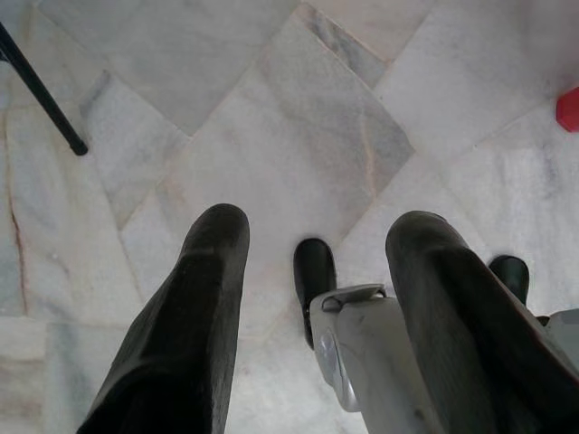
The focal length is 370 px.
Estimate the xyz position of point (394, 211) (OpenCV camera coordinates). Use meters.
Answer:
(0.183, -0.013, 0.658)

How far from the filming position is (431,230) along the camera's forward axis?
8.9 centimetres

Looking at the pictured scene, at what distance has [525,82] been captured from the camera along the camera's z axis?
2.122 ft

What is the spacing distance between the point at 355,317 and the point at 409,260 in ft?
0.739

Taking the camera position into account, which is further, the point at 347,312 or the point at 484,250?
the point at 484,250

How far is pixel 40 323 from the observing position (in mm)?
687

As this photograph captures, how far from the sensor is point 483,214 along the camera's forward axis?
2.136 ft

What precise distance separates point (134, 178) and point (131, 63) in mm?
212

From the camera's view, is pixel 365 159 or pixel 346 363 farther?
pixel 365 159

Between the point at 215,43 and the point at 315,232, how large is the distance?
38.8 centimetres

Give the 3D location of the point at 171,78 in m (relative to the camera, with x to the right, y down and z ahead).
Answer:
(-0.220, -0.256, 0.675)

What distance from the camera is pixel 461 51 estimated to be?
0.652m

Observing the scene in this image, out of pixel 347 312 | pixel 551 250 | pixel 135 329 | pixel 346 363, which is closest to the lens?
pixel 135 329

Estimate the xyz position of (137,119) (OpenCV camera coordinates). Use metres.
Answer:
(-0.282, -0.181, 0.678)

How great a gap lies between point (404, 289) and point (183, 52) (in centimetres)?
70.1

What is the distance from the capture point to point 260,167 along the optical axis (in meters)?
0.669

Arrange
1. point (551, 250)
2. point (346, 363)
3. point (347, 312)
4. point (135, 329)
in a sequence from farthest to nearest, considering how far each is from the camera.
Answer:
1. point (551, 250)
2. point (347, 312)
3. point (346, 363)
4. point (135, 329)

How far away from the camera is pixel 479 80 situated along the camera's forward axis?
0.650m

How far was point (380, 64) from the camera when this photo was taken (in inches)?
25.89

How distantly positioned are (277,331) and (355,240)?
0.214m

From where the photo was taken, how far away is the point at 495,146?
0.649 metres

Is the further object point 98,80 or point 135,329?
point 98,80

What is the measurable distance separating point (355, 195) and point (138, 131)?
41.1 centimetres
